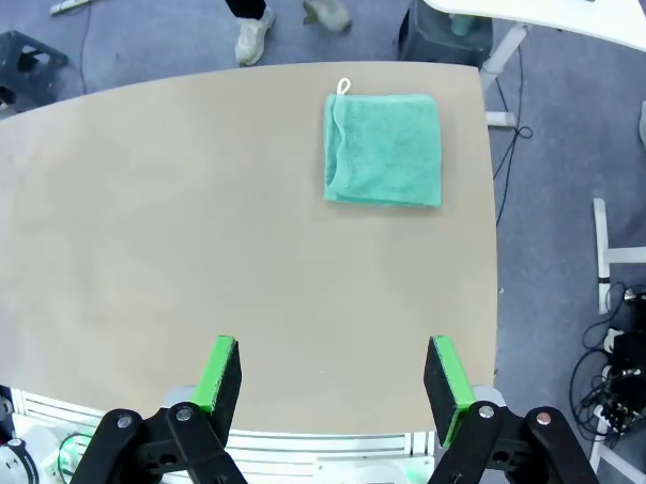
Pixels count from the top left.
The camera is separated from point (416, 122) by 55.9 centimetres.
From where the picture was taken, point (293, 97) is about 59.7 centimetres away.
The distance between the lens and point (587, 422) is 133.8 centimetres.
The scene depth at point (547, 284) is 140.9 centimetres.
Between point (598, 120) and point (437, 182), the object deeper in the scene is point (598, 120).
The camera's distance to point (261, 251) comes out to 58.3 centimetres.
Point (598, 120) and point (547, 284) are 83.8 centimetres apart.
